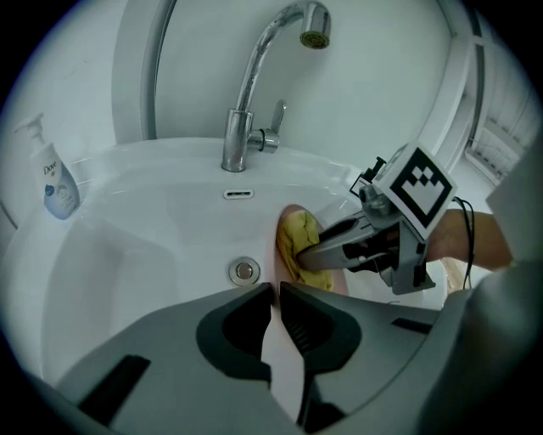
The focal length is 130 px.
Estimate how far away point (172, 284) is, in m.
0.18
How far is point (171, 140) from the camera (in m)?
0.19
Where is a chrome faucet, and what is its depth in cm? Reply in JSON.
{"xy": [240, 136], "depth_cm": 18.8}
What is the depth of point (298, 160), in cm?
31.7
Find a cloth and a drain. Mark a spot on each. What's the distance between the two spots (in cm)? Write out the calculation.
Cloth: at (299, 230), depth: about 15.6 cm
Drain: at (243, 271), depth: about 24.3 cm
Gap in the image plane: about 12.9 cm
Depth gap = 24.3 - 15.6 = 8.7 cm
Total distance = sqrt(gap in the image plane^2 + depth gap^2) = sqrt(12.9^2 + 8.7^2) = 15.6 cm
